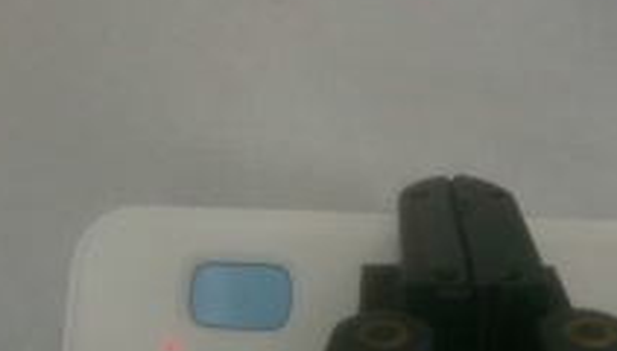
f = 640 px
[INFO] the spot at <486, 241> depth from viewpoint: 8.3 centimetres
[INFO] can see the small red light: 1
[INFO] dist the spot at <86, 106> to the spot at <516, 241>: 10.9 centimetres
